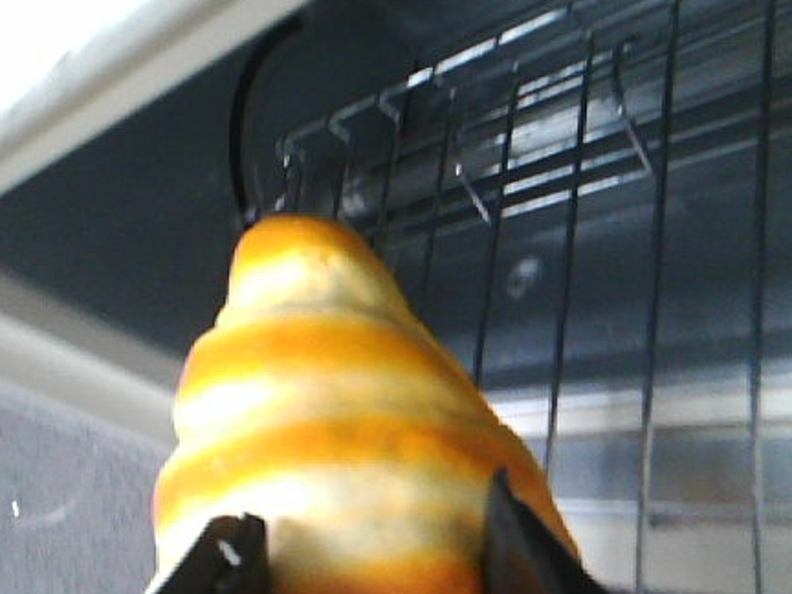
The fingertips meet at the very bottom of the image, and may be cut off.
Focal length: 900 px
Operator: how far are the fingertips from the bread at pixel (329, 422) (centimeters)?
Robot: 2.4
